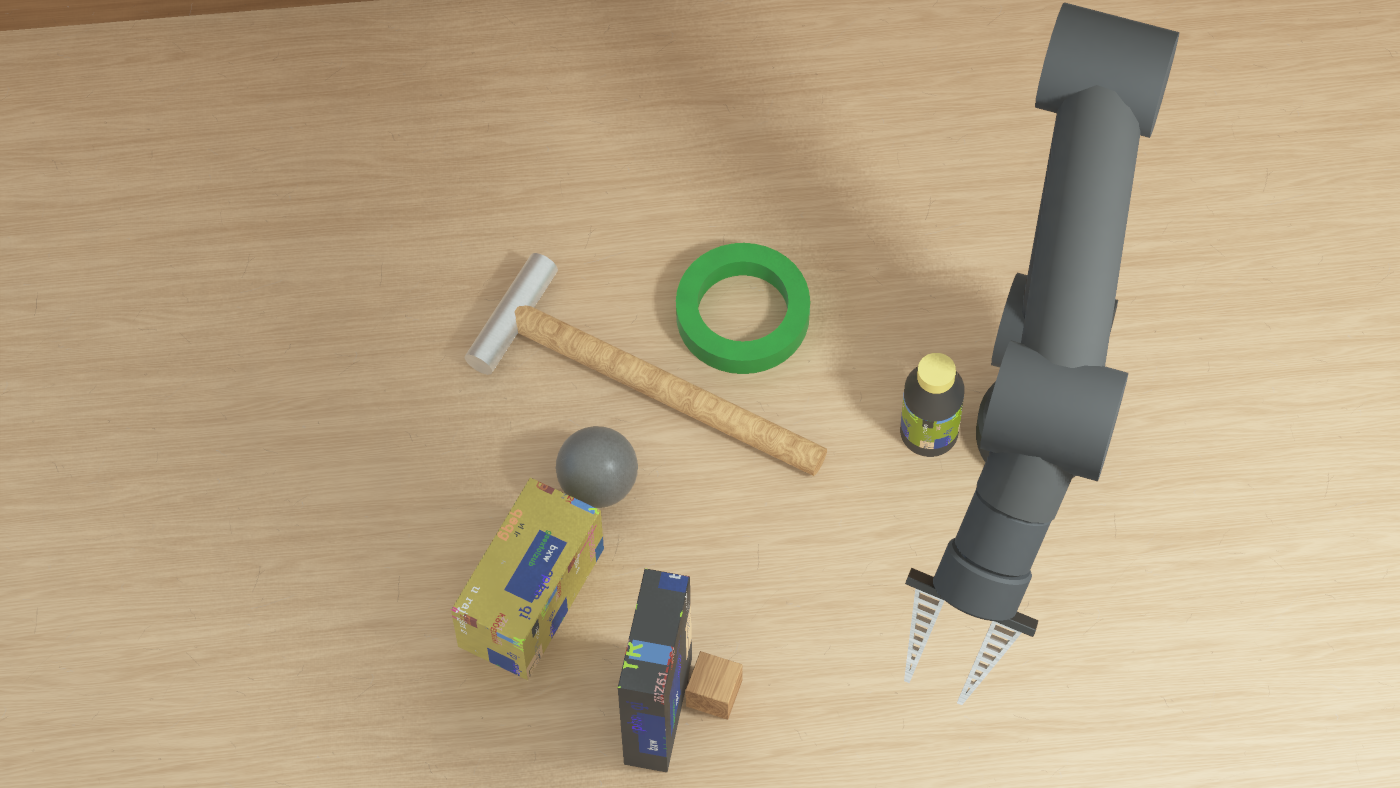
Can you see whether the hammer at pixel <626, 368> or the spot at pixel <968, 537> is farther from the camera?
The hammer at pixel <626, 368>.
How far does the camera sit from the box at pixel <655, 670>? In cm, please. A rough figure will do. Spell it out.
Two hundred forty-one centimetres.
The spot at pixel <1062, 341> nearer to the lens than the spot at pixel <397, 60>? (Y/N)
Y.
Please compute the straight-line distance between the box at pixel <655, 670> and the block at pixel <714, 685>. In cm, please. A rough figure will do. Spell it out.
Fourteen centimetres.
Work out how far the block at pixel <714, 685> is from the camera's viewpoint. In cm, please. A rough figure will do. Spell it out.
Two hundred fifty-four centimetres.
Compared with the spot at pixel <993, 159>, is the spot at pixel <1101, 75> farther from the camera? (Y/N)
N.
